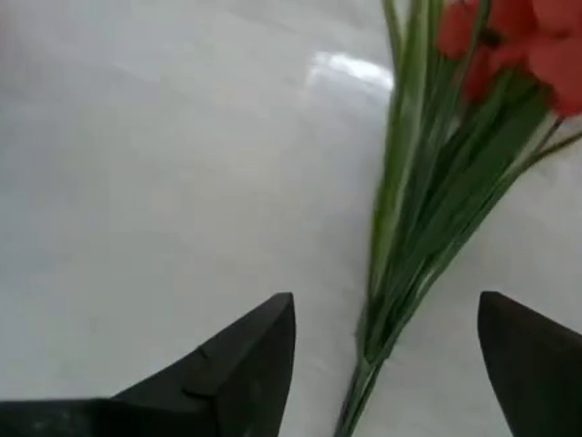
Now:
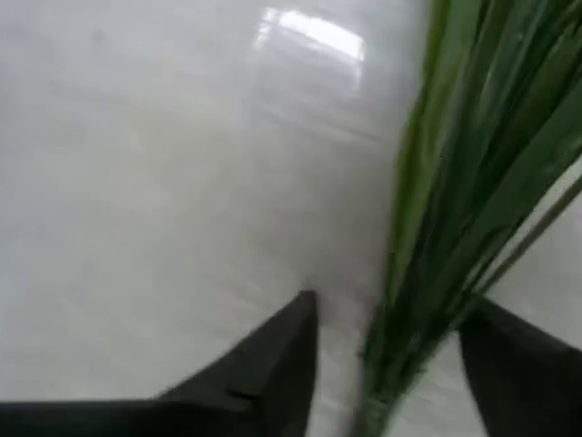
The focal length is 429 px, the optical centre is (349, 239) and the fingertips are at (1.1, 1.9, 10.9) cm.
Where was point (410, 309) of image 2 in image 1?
[383, 302]
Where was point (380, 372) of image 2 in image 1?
[365, 343]
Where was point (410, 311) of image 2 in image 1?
[383, 304]
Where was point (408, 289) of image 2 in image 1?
[382, 289]
